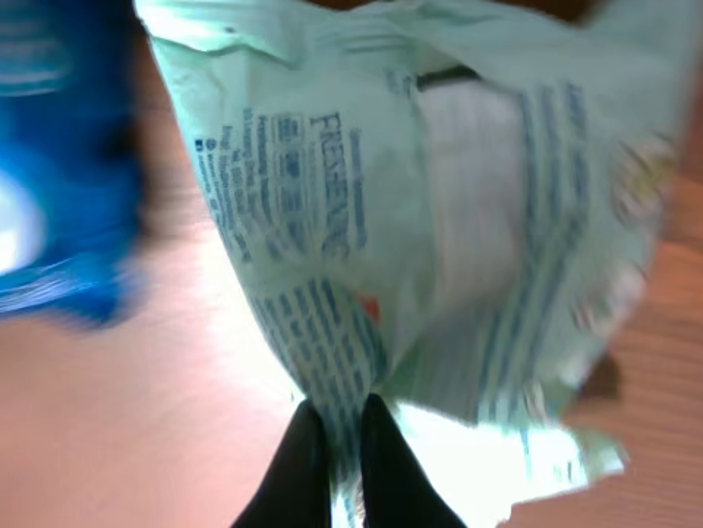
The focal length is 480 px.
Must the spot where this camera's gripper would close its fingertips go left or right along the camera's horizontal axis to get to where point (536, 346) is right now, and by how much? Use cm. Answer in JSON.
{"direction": "right", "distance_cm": 5.2}

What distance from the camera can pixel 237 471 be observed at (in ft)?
0.499

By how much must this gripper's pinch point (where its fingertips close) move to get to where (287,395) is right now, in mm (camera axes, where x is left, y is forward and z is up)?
(14, 40, -3)

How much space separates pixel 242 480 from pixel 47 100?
0.127 meters

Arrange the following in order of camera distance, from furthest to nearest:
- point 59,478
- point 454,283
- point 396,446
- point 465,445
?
point 59,478
point 465,445
point 454,283
point 396,446

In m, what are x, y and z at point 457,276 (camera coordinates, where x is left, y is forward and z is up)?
(-0.025, 0.116, -0.003)

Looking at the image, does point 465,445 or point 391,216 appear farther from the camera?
point 465,445

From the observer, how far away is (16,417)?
14.5cm

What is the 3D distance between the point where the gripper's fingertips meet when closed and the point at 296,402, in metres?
0.042

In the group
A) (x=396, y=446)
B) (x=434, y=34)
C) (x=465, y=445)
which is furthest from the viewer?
(x=465, y=445)

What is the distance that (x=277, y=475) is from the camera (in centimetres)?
6.5

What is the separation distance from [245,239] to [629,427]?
0.118 m

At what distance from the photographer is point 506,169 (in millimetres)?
105

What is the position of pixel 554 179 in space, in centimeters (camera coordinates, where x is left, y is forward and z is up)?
(-4.4, 10.5, 1.8)

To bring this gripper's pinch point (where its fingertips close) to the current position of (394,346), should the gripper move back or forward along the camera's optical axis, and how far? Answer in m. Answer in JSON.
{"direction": "forward", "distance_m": 0.026}

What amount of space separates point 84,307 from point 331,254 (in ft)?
0.182

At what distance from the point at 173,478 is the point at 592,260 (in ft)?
0.470

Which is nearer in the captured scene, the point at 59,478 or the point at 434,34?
the point at 434,34

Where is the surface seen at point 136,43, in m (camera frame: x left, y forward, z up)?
(0.043, 0.093, 0.044)

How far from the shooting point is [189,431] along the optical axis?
145mm

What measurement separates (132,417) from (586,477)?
13.9 cm

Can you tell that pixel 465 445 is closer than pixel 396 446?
No

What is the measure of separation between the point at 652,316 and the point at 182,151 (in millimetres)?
118

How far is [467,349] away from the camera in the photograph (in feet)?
0.409

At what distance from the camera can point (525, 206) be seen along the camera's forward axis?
10.8 cm

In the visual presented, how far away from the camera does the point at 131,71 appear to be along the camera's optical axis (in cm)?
9.4

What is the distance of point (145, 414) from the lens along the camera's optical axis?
142mm
